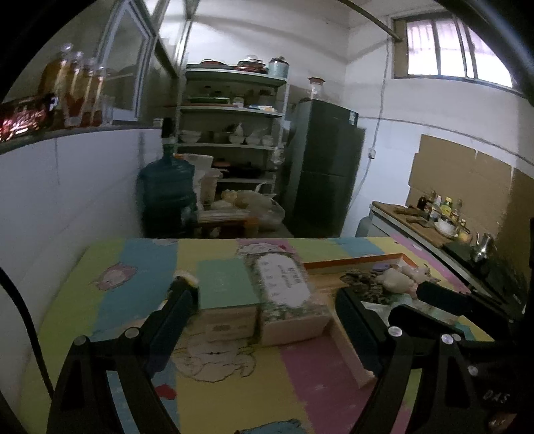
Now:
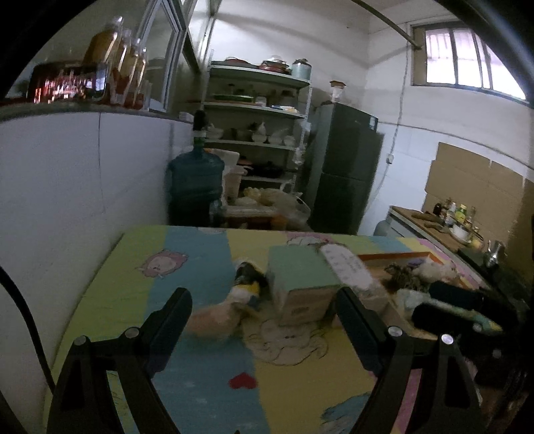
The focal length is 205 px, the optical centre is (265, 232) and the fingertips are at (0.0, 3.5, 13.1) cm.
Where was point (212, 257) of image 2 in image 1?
[157, 270]
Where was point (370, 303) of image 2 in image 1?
[302, 323]
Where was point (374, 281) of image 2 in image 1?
[312, 297]
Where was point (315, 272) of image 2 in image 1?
[236, 289]
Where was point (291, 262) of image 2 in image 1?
[212, 278]
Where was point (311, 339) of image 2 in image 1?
[238, 357]
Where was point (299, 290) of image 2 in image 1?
[212, 310]
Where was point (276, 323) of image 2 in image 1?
[205, 338]
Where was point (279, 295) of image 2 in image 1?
[201, 312]
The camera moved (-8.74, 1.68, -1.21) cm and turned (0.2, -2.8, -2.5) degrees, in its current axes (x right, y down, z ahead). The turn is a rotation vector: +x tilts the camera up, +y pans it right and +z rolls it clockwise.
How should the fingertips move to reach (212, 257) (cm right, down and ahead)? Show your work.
Same point in image 1: (157, 270)
Lens distortion: too large to triangulate
Depth by eye ≈ 35.4 cm
Right of the camera ≈ -9.5 cm
Down from the camera ≈ 4.4 cm
Offset = (right, down, depth) − fingertips = (-9.5, 4.4, 35.4) − (0.0, 3.5, 13.1) = (-9.5, 0.9, 22.3) cm
If I closed now, would that point be between the fingertips? no
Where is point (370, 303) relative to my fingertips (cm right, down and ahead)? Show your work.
Same point in image 1: (302, 323)
Lens distortion: too large to triangulate
Depth by eye ≈ 22.6 cm
Right of the camera ≈ 13.4 cm
Down from the camera ≈ 9.0 cm
Offset = (right, down, depth) − fingertips = (13.4, 9.0, 22.6) − (0.0, 3.5, 13.1) = (13.4, 5.5, 9.5) cm
If I closed now, would that point be between the fingertips? no
